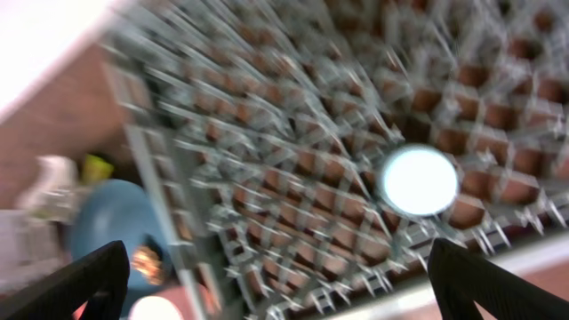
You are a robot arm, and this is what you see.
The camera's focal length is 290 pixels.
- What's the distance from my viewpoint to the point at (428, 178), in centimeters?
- 23.5 cm
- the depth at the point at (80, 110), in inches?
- 21.4 in
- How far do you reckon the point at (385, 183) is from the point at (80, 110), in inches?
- 22.3 in
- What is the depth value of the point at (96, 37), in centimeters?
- 54.4 cm
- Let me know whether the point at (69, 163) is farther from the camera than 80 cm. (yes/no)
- no
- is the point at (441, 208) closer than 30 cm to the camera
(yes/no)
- yes
